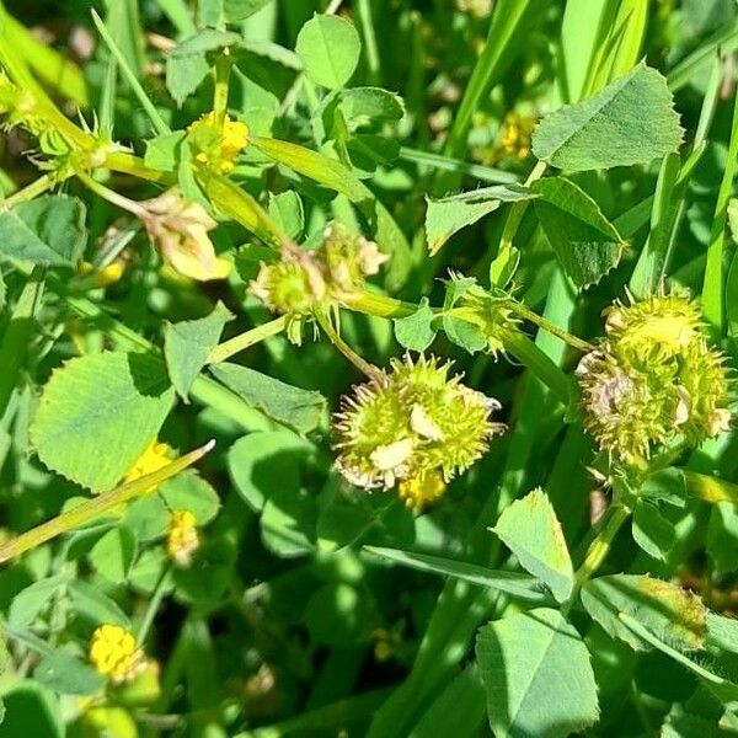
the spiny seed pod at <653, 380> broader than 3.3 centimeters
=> No
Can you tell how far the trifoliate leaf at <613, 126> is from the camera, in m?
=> Roughly 0.17 meters
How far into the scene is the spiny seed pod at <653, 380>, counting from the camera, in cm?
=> Roughly 17 centimeters
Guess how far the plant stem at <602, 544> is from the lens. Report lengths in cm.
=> Roughly 18 centimeters
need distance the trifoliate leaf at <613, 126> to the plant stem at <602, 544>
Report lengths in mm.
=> Roughly 40 millimeters
